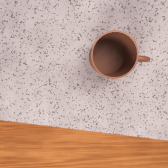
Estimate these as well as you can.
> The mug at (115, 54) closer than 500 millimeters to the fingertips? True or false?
True
